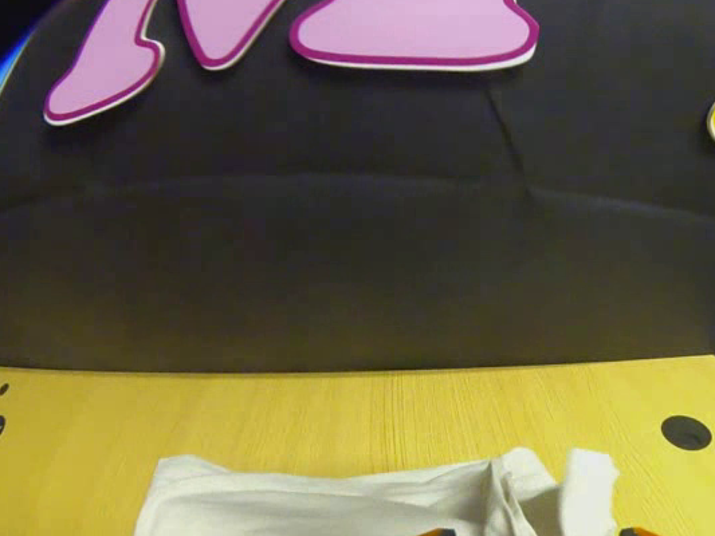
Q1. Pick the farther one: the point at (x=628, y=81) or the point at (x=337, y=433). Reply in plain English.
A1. Seen from the camera, of the point at (x=628, y=81) and the point at (x=337, y=433) the further one is the point at (x=337, y=433).

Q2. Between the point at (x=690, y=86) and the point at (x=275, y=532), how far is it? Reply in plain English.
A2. The point at (x=275, y=532) and the point at (x=690, y=86) are 43.3 cm apart.

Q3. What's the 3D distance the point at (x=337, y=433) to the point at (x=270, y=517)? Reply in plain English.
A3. The actual distance between the point at (x=337, y=433) and the point at (x=270, y=517) is close to 11.7 cm.

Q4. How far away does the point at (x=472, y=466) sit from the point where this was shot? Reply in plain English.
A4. Looking through the camera, the point at (x=472, y=466) is about 28.0 cm away.

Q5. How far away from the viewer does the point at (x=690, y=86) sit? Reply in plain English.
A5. The distance from the camera to the point at (x=690, y=86) is 20.2 cm.

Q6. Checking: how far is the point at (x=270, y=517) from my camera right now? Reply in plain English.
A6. Judging by eye, the point at (x=270, y=517) is 24.7 cm from the camera.

